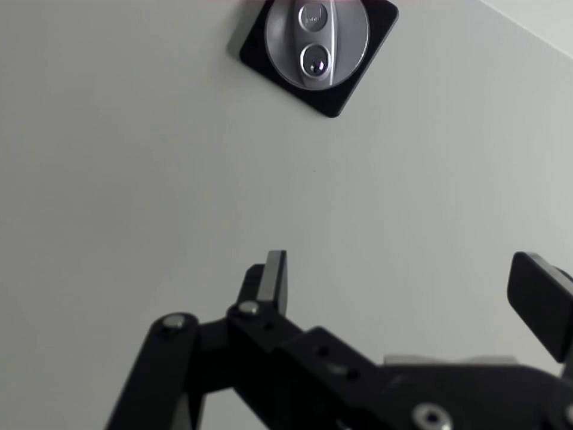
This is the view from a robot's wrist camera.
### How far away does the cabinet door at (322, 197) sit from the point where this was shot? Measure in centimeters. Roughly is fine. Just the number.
34

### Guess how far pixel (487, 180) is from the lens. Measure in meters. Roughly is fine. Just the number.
0.31

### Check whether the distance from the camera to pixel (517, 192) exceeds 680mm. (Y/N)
N

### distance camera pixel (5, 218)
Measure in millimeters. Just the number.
391

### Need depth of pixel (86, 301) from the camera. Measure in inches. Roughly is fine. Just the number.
15

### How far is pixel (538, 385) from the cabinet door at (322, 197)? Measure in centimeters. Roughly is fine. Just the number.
27

